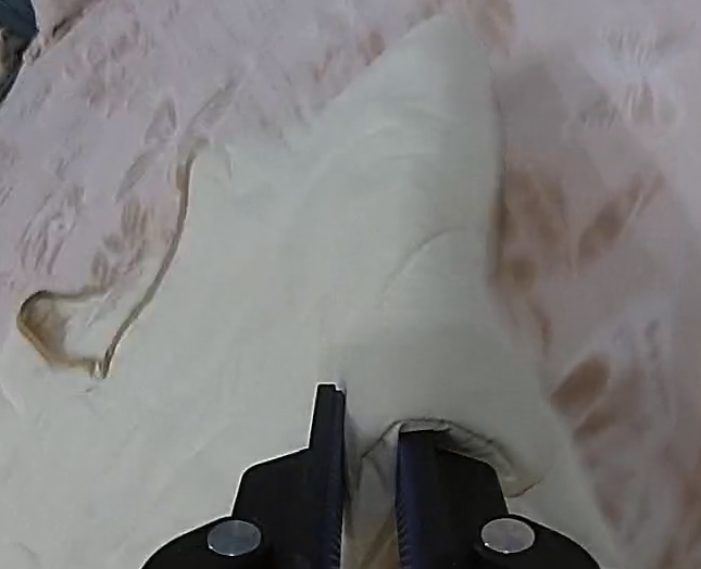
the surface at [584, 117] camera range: 26 centimeters
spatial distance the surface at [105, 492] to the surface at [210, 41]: 43 centimeters
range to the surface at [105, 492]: 30 centimeters
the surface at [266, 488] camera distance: 10 centimeters
